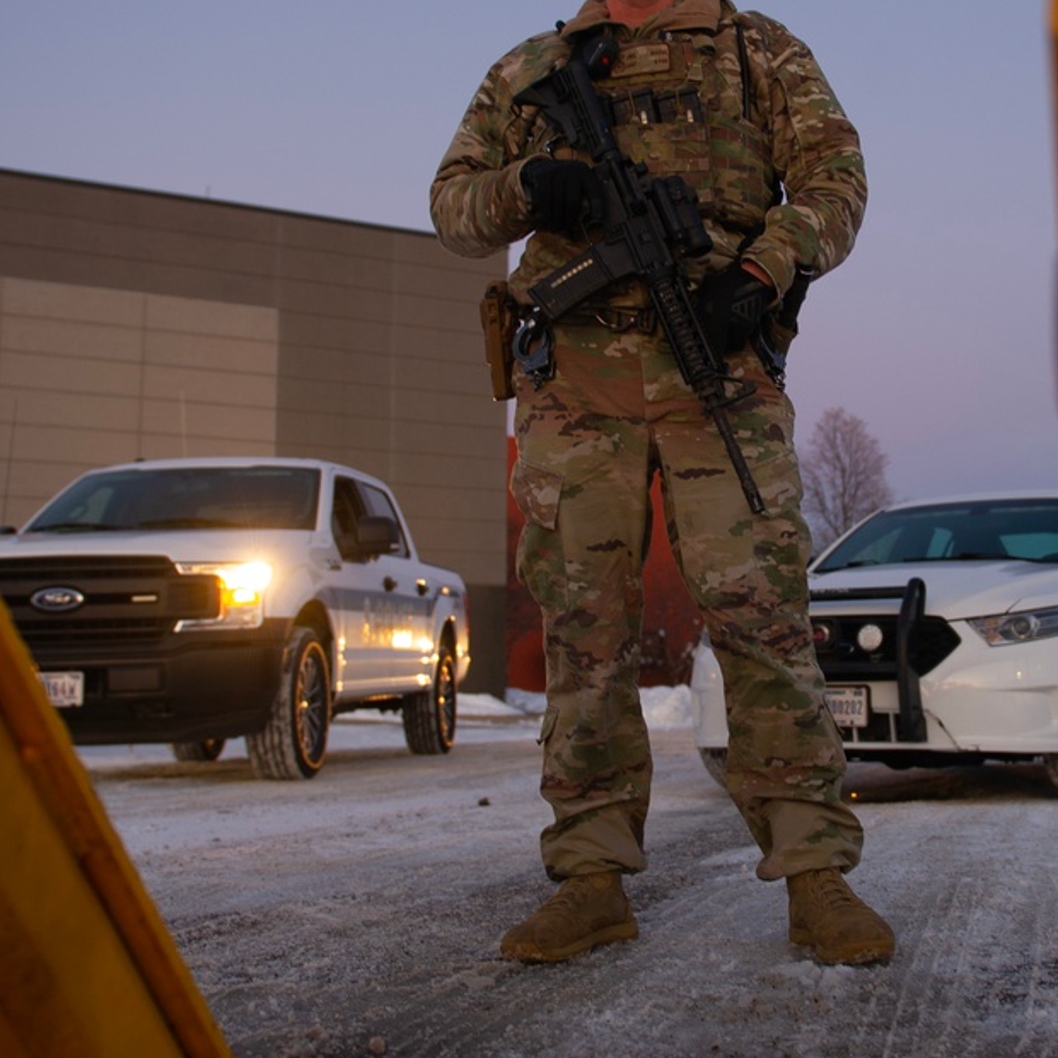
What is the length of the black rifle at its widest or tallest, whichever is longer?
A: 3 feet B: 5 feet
A
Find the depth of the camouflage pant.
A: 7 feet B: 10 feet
B
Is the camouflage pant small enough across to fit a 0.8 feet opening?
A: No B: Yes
A
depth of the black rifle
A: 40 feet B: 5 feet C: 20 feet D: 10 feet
D
